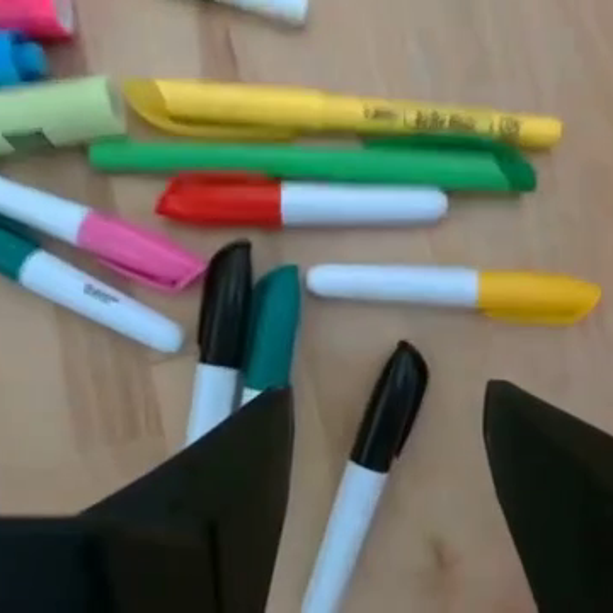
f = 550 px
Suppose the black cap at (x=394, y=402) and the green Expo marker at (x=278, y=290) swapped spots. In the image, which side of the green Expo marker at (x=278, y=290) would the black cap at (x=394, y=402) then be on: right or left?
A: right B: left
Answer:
B
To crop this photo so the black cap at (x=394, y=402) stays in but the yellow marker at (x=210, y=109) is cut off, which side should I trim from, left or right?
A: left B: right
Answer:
A
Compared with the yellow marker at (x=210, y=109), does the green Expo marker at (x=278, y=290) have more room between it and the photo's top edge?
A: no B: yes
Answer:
B
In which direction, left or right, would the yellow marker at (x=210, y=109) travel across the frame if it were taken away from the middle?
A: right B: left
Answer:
B
